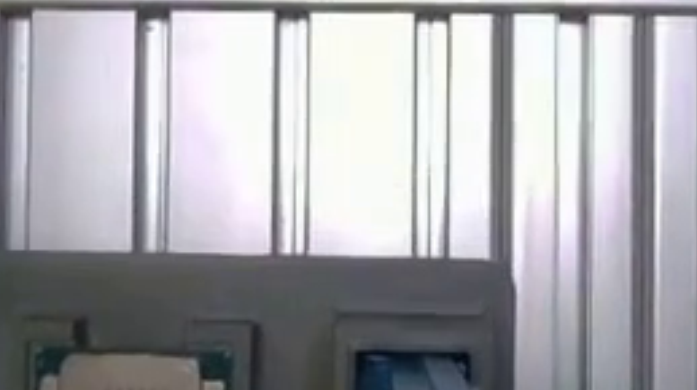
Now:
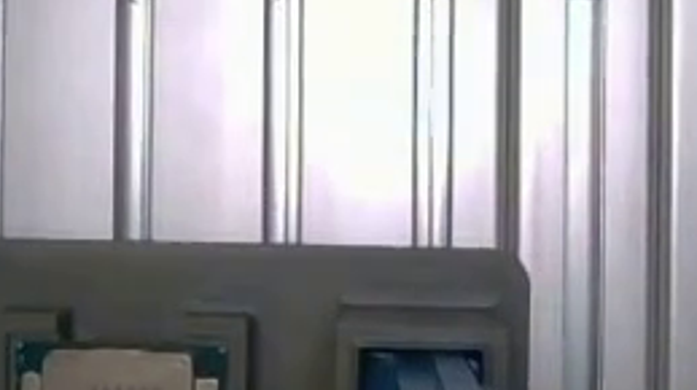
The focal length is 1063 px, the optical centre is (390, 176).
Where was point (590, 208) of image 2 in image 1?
[579, 222]
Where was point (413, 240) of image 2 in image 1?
[412, 251]
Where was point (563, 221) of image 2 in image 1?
[553, 234]
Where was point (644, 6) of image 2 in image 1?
[628, 33]
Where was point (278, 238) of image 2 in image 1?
[286, 249]
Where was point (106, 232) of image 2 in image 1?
[125, 245]
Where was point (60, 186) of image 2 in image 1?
[82, 202]
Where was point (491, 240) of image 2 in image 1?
[485, 251]
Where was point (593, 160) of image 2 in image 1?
[581, 177]
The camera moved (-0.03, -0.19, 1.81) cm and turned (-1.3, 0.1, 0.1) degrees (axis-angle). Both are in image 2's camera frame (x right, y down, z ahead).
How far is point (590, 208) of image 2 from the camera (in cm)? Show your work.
Same point in image 1: (579, 222)
Lens distortion: small
With the camera's turn undone = (579, 222) rotated by (1.3, -0.1, -0.1) degrees = (577, 198)
Shift in x = 577 - 590 = -13 px
Pixels from centre = 577 - 390 = 187 px
Depth = (focal length * move right - pixels from centre * move ahead) / shift = (1063 * (-0.03) - 187 * 1.81) / (-13) = (-31.89 - 338.47) / (-13) = -370.36 / (-13) = 28.5 cm
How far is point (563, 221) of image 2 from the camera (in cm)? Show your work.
Same point in image 1: (553, 234)
Lens distortion: small
With the camera's turn undone = (553, 234) rotated by (1.3, -0.1, -0.1) degrees = (551, 210)
Shift in x = 551 - 563 = -12 px
Pixels from centre = 551 - 390 = 161 px
Depth = (focal length * move right - pixels from centre * move ahead) / shift = (1063 * (-0.03) - 161 * 1.81) / (-12) = (-31.89 - 291.41) / (-12) = -323.3 / (-12) = 26.9 cm
